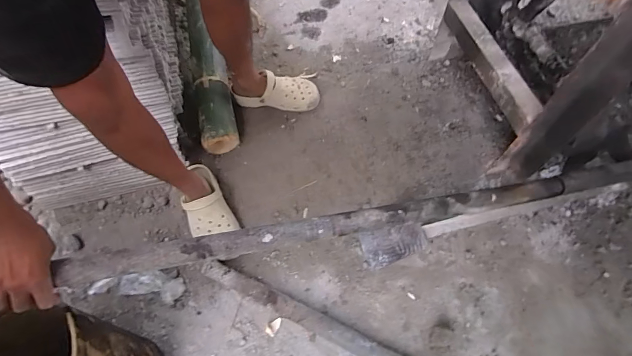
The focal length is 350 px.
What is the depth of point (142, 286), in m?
0.800
